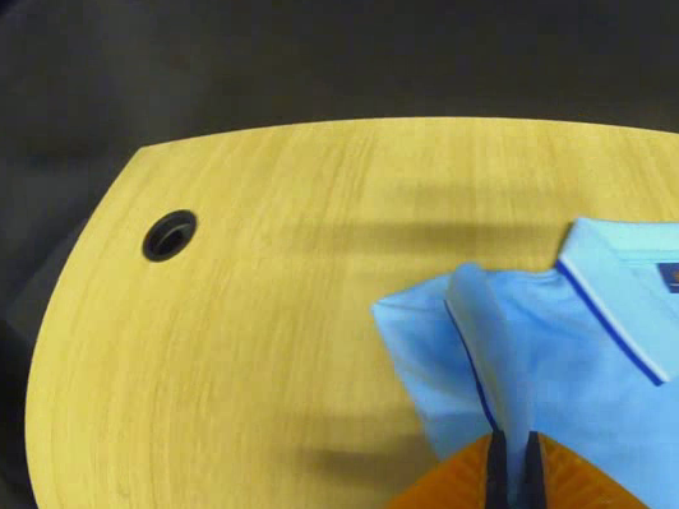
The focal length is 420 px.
Input: Is the spot at (320, 14) located more distant from the camera compared to the spot at (474, 129)?
A: Yes B: No
Output: B
Input: Is the spot at (189, 114) located more distant from the camera compared to the spot at (458, 239)?
A: No B: Yes
Output: B
Input: Is the spot at (514, 227) located more distant from the camera compared to the spot at (226, 126)?
A: Yes B: No
Output: B
Input: Give me the range from the camera to the spot at (415, 471).
A: 12.8 cm B: 8.9 cm C: 18.4 cm
Output: C
Input: How distant is the spot at (514, 227) from the spot at (189, 114)?
A: 87.4 cm B: 36.6 cm C: 56.6 cm
Output: B
